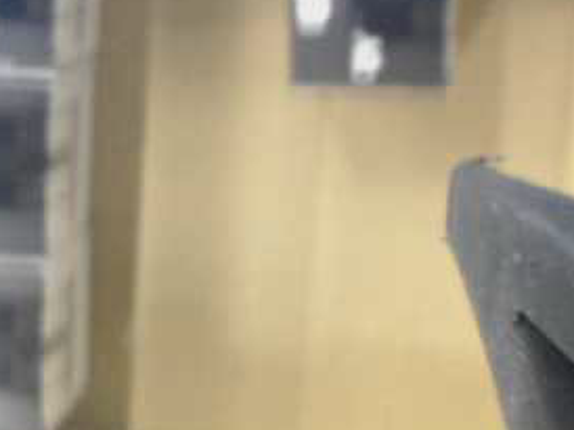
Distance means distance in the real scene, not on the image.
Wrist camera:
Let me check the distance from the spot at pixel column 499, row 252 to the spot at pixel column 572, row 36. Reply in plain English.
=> In the real scene, the spot at pixel column 499, row 252 and the spot at pixel column 572, row 36 are separated by 321 mm, point to point.
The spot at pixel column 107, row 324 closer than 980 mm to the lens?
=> Yes
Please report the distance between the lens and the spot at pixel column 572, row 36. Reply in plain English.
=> The camera sees the spot at pixel column 572, row 36 at a depth of 450 mm.
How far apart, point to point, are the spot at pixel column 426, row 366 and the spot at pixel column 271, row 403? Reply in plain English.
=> The spot at pixel column 426, row 366 and the spot at pixel column 271, row 403 are 57 mm apart.
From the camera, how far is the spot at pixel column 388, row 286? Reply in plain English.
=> The spot at pixel column 388, row 286 has a depth from the camera of 476 mm.
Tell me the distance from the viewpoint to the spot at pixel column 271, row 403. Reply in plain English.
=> Measured from the camera, the spot at pixel column 271, row 403 is 491 mm away.
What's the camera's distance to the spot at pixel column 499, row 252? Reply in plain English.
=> In camera coordinates, the spot at pixel column 499, row 252 has a depth of 143 mm.
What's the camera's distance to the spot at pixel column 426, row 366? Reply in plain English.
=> The range from the camera to the spot at pixel column 426, row 366 is 482 mm.
